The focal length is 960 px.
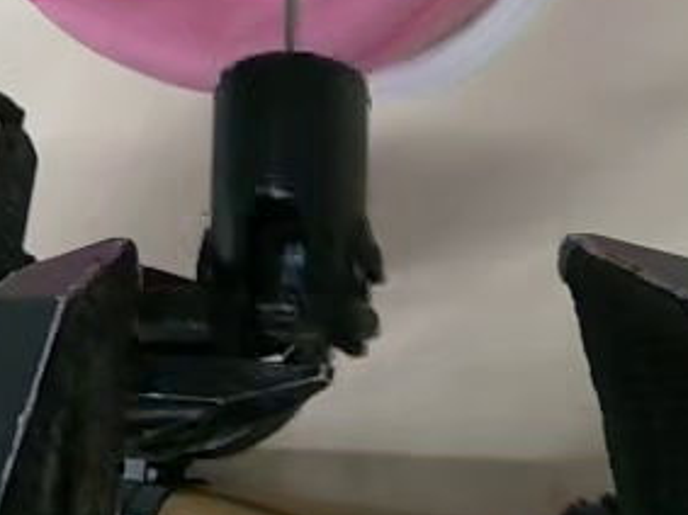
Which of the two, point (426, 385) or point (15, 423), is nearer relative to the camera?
point (15, 423)

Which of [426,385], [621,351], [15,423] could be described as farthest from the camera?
[426,385]

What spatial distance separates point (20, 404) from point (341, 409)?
21.9cm

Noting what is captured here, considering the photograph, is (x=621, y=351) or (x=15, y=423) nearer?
(x=15, y=423)

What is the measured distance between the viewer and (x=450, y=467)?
0.25 m

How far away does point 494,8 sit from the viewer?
278 millimetres

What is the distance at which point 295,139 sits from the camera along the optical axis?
0.354 feet

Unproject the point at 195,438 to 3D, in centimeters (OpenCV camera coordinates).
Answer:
(-3.3, 3.9, 20.6)

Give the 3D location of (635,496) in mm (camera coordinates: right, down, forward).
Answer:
(27, 22, 93)

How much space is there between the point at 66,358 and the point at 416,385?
198 millimetres

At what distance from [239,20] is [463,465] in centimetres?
13.2

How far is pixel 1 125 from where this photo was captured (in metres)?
0.20

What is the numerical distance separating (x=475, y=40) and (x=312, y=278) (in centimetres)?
19.7

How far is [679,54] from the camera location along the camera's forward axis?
0.827ft

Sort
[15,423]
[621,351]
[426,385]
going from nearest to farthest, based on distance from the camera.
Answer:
[15,423]
[621,351]
[426,385]

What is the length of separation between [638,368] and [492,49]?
211 millimetres

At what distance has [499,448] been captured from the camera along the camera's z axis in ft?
0.81

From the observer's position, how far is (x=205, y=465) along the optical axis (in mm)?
301

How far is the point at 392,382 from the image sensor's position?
273 mm

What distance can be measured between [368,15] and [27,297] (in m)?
0.18

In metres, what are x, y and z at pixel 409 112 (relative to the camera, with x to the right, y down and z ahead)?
(0.020, -0.047, 0.302)

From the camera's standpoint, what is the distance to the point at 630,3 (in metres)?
0.27
